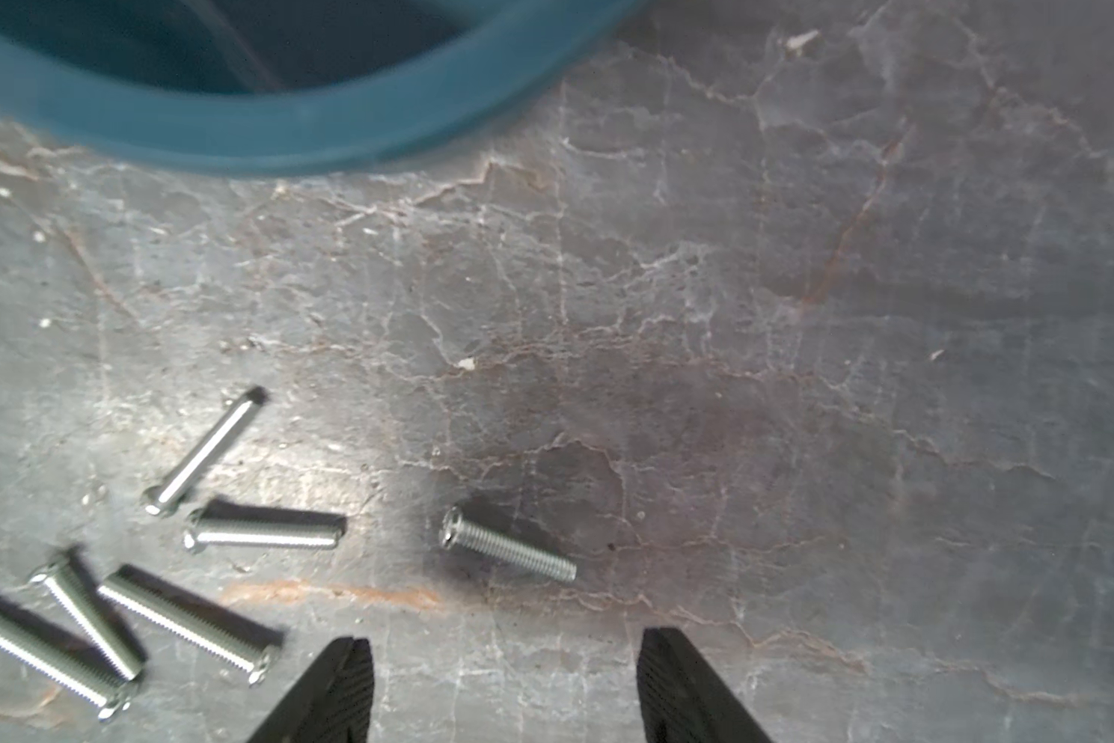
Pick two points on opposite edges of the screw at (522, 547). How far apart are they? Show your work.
Physical size ≈ 3.3 cm
Endpoints: (442, 525), (571, 561)
Apparent size = √((571 − 442)² + (561 − 525)²) = 134 px
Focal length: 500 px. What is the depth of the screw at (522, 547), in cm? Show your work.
Distance from the camera = focal length × physical size ÷ apparent size = 500 × 3.3 ÷ 134 = 12.3 cm
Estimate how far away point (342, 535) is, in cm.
12.3
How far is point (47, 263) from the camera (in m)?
0.110
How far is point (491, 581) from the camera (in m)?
0.127
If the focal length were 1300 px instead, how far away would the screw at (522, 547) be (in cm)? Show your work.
Distance from the camera = focal length × physical size ÷ apparent size = 1300 × 3.3 ÷ 134 = 32.0 cm
